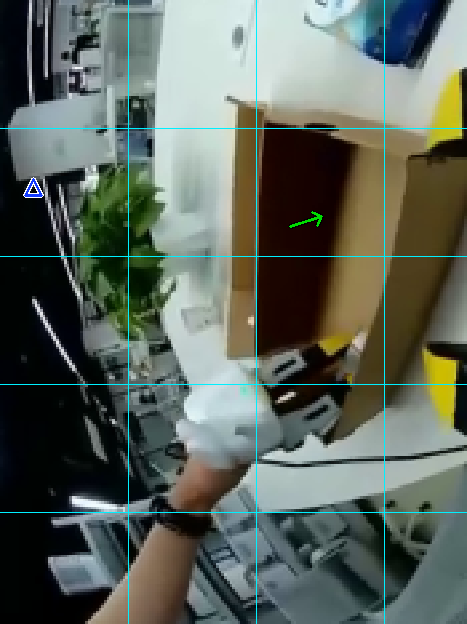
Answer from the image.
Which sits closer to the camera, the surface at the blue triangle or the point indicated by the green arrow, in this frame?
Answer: the point indicated by the green arrow
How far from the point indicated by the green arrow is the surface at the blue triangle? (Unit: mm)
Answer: 6151 mm
